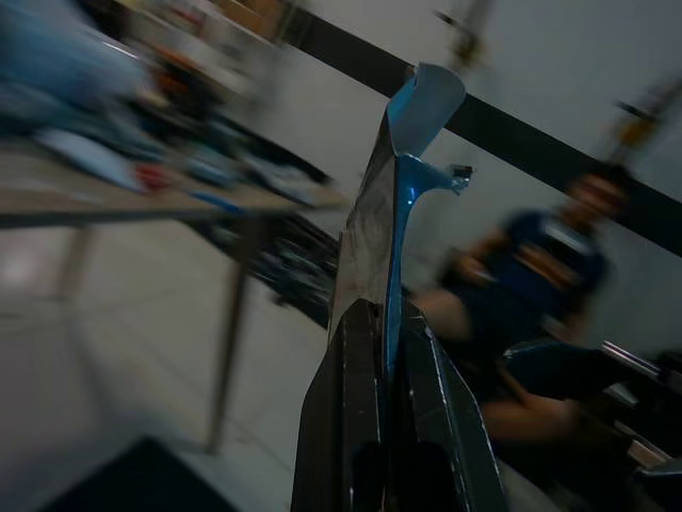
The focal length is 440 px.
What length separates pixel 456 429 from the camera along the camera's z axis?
0.219 ft

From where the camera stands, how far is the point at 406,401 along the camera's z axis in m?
0.070

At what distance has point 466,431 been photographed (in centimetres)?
6.8

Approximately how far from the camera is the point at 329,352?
0.081m

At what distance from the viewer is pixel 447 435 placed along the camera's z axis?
0.212ft

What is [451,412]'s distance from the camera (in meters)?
0.069

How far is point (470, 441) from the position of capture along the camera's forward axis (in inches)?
2.64

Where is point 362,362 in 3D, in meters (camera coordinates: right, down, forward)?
(0.003, 0.019, 0.075)

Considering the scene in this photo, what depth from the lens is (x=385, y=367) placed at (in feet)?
0.253

